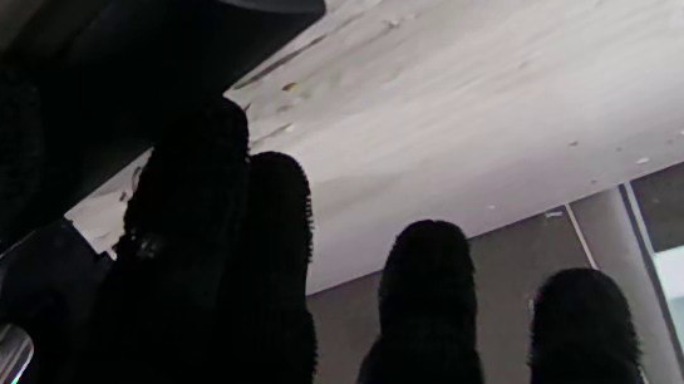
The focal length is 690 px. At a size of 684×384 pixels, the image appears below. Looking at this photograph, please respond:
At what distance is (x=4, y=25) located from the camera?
9.0 centimetres

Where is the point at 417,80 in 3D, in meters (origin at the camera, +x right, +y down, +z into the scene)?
(0.017, -0.027, 0.168)

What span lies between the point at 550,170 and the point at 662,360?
190 mm

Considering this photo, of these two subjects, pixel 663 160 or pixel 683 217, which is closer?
pixel 663 160

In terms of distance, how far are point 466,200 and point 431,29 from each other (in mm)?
192

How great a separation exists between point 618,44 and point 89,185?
0.139 m

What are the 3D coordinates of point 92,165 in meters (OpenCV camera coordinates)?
(-0.044, -0.005, 0.116)

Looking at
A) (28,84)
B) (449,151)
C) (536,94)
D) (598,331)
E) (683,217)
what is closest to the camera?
(28,84)

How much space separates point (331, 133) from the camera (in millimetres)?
182

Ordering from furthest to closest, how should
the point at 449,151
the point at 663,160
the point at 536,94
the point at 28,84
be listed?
1. the point at 663,160
2. the point at 449,151
3. the point at 536,94
4. the point at 28,84

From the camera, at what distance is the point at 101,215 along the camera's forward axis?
18.9 centimetres

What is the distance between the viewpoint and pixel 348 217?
0.947 ft

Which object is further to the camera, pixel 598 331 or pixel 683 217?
pixel 683 217

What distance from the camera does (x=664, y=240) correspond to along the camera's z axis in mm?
452

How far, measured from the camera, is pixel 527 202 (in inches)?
15.00

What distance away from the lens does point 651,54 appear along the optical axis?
0.210m

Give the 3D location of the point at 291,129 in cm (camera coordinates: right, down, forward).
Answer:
(-1.3, -1.5, 16.9)

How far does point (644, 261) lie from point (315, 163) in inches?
12.28

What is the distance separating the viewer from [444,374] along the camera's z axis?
5.40 inches

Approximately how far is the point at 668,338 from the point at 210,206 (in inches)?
15.42

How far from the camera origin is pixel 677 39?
0.202 meters

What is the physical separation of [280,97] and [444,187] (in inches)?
5.79

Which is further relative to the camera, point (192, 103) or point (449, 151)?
point (449, 151)
